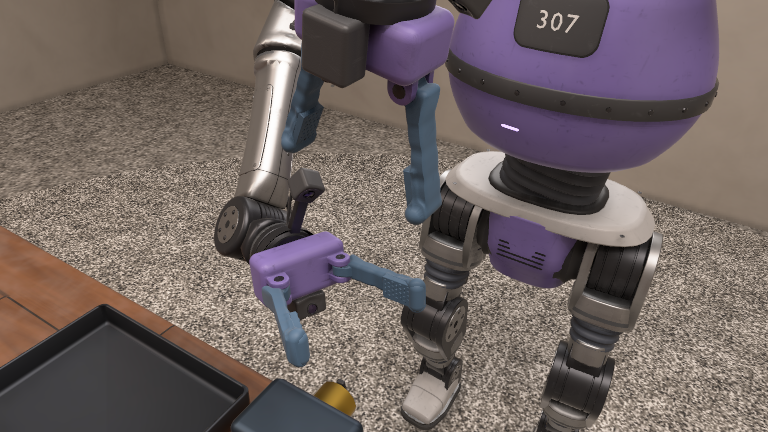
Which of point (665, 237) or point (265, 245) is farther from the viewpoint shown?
point (665, 237)

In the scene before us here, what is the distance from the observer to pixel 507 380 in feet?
5.085

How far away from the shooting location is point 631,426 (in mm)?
1437

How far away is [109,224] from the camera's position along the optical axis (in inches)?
83.45

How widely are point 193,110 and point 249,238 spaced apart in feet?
9.275

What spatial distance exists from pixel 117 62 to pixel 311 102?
11.925ft

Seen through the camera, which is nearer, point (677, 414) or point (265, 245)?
point (265, 245)

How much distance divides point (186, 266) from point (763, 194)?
2.323 metres

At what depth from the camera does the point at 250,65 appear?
133.78 inches

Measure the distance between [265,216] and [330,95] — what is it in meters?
2.706

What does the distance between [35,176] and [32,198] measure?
0.205 metres

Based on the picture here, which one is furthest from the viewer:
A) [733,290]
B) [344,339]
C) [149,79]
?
[149,79]

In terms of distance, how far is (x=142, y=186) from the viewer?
237.4cm

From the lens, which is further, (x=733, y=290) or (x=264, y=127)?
(x=733, y=290)

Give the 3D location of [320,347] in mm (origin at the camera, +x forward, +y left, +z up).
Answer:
(1626, 193, -401)

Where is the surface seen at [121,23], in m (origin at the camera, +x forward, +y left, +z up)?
(3.409, 1.677, 1.230)

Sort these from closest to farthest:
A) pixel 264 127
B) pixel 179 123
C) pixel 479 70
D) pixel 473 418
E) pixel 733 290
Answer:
1. pixel 264 127
2. pixel 479 70
3. pixel 473 418
4. pixel 733 290
5. pixel 179 123

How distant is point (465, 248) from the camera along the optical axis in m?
1.119

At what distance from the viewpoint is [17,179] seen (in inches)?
93.66

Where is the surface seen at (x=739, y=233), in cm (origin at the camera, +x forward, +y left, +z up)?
(225.6, -150.3, -7.4)

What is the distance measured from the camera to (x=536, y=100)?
0.756m

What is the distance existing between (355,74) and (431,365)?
1.215 meters

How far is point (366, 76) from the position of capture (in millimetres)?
2977
